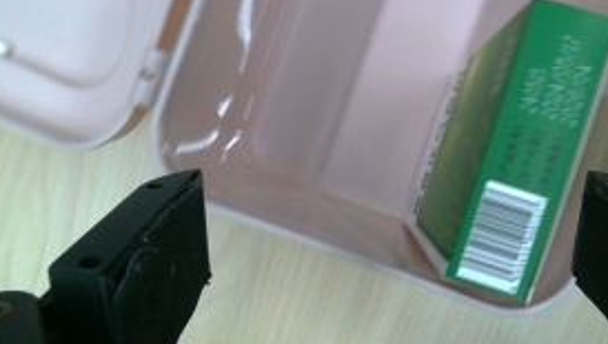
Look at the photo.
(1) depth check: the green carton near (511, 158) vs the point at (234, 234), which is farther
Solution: I'd go with the point at (234, 234).
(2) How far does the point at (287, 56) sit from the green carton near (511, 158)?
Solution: 17.7 cm
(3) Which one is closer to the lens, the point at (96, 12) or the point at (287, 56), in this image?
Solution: The point at (96, 12) is closer to the camera.
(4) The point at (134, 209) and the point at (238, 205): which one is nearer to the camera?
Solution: The point at (134, 209) is closer to the camera.
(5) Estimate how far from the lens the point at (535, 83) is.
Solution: Somewhere near 14.3 cm.
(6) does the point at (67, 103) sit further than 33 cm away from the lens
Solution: no
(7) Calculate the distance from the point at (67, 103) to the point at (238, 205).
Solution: Best guess: 8.0 cm.
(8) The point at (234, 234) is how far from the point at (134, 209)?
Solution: Best guess: 22.1 cm.
